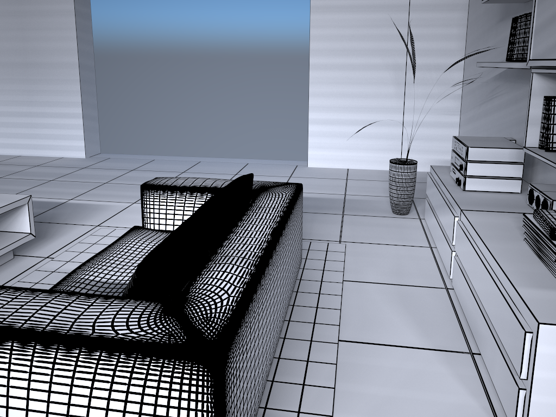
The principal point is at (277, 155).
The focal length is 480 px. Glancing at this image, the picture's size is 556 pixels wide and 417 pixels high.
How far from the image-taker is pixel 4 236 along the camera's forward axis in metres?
2.96

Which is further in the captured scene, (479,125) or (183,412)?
(479,125)

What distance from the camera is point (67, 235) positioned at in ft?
11.1

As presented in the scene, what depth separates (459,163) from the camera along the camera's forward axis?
302 cm

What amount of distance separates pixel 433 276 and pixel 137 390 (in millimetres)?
2036

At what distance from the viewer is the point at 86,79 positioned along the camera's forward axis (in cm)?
604

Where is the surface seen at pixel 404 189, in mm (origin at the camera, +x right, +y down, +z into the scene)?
(993, 267, 3764)

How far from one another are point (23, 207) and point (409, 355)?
94.6 inches

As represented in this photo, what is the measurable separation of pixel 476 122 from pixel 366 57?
1422mm

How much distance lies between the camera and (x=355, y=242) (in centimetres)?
328

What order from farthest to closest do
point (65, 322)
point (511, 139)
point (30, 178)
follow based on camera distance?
point (30, 178), point (511, 139), point (65, 322)

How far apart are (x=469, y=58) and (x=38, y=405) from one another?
189 inches

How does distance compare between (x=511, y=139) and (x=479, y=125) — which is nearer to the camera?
(x=511, y=139)

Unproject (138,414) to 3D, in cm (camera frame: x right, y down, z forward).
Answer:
(-34, 64, 118)

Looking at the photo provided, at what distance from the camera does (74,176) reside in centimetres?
515

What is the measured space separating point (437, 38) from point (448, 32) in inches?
4.9

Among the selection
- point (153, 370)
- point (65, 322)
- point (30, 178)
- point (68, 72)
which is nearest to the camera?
point (153, 370)

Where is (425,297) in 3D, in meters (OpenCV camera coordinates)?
(0.78, 0.75, 2.52)

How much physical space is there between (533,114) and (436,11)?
307 centimetres

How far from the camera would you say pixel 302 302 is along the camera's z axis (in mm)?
2455

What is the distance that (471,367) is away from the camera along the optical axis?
6.38 ft

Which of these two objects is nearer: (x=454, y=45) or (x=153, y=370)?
(x=153, y=370)

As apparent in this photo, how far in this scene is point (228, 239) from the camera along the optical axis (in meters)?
1.83
